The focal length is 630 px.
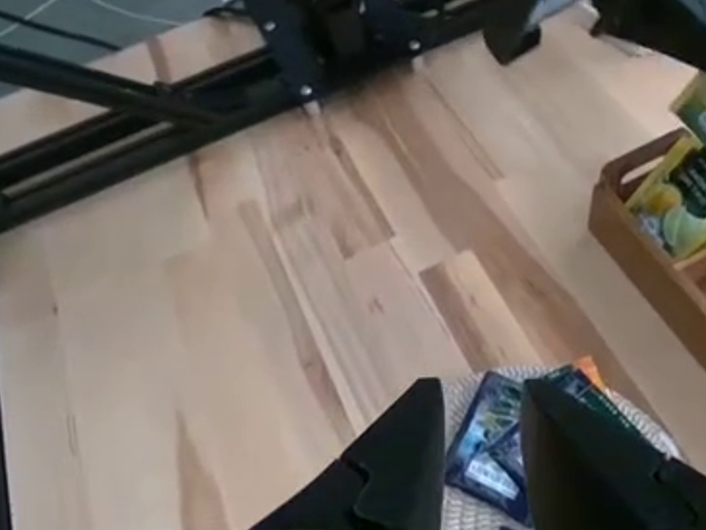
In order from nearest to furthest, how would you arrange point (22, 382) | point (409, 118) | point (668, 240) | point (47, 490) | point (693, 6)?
point (693, 6) → point (668, 240) → point (47, 490) → point (22, 382) → point (409, 118)

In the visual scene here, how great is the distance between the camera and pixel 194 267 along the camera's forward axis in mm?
517

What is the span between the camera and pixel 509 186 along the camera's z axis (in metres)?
0.492

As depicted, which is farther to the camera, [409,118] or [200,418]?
[409,118]

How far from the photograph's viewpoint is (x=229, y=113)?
58.1 cm

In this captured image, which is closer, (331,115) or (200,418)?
(200,418)

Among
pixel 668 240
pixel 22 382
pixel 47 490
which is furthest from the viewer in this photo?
pixel 22 382

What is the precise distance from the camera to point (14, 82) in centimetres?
48.8

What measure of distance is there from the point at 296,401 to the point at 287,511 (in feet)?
1.235

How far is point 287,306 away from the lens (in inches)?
18.74

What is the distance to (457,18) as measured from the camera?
59.7 cm

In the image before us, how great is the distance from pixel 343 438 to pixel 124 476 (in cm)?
14.9

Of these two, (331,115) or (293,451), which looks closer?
(293,451)

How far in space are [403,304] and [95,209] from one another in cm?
29.6

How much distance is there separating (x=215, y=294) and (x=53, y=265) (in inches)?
6.08

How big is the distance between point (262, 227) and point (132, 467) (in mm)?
203

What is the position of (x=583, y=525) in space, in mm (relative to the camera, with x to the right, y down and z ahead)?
(28, 31, 71)

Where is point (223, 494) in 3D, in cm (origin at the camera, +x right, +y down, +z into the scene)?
(-8.2, 14.7, 40.7)

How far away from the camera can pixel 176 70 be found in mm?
658

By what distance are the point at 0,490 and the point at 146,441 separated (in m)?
0.102

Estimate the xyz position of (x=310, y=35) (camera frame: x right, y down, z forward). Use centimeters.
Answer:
(-3.5, -20.3, 57.6)

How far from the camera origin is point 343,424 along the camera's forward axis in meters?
0.415

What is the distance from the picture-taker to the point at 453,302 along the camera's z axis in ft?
1.462
